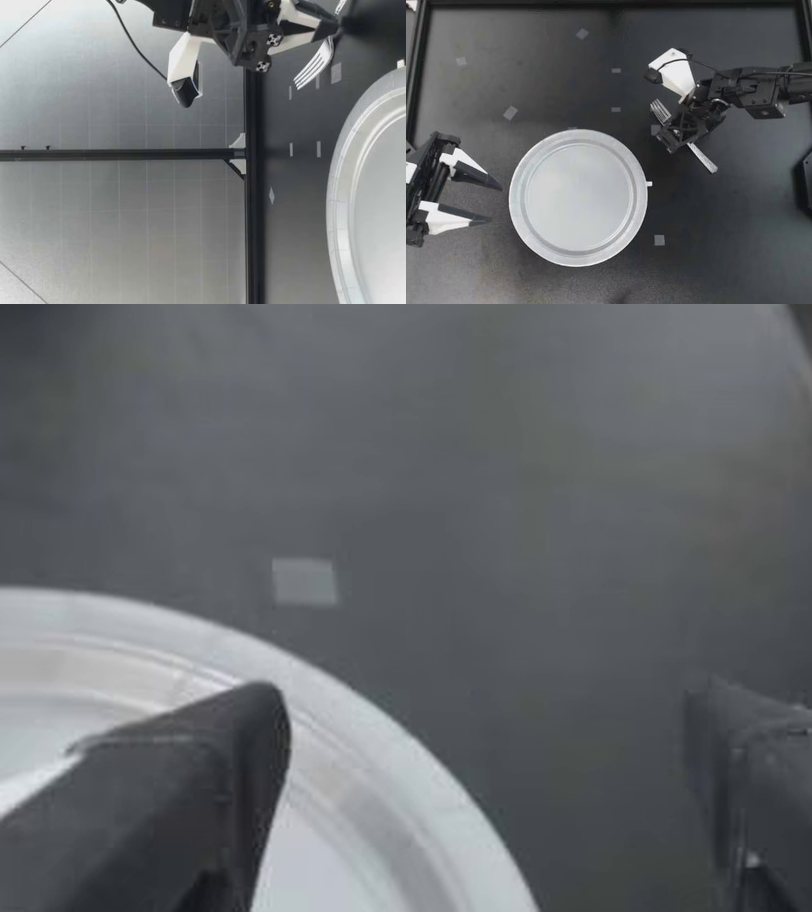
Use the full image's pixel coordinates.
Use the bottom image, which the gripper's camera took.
Okay, how far behind the plate at <424, 876> does the surface at <776, 510> sit?
0.139 meters
Report the depth value at the surface at <253, 666>.
0.436 meters
camera to the surface at <491, 619> distance pls
0.478 meters
How far is the surface at <613, 386> from where the picture was taken?
0.570 meters
